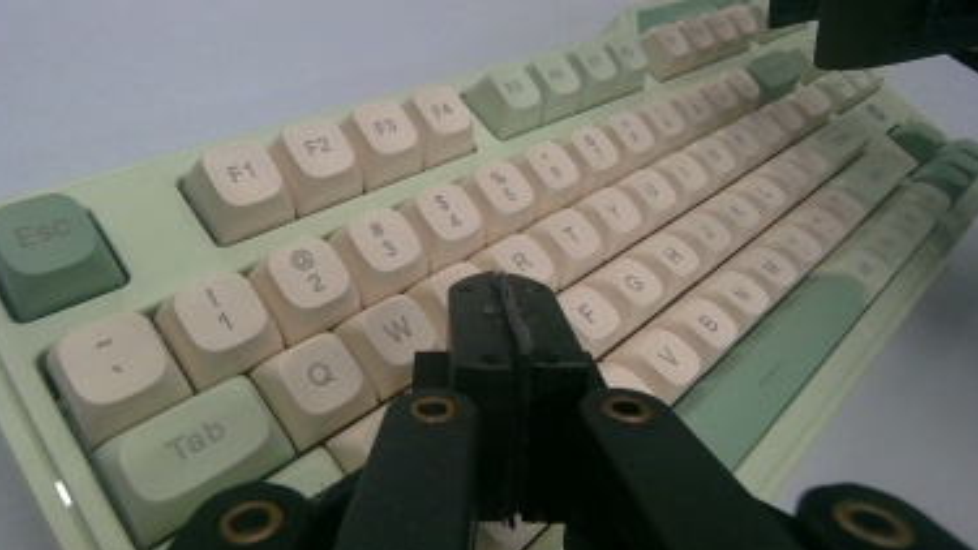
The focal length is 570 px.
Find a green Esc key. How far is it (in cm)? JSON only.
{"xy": [50, 254], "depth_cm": 9.6}
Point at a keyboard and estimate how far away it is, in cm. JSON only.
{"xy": [191, 301], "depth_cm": 10.1}
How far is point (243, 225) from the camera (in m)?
0.117
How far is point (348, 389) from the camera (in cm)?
10.4
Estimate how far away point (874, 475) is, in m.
0.178
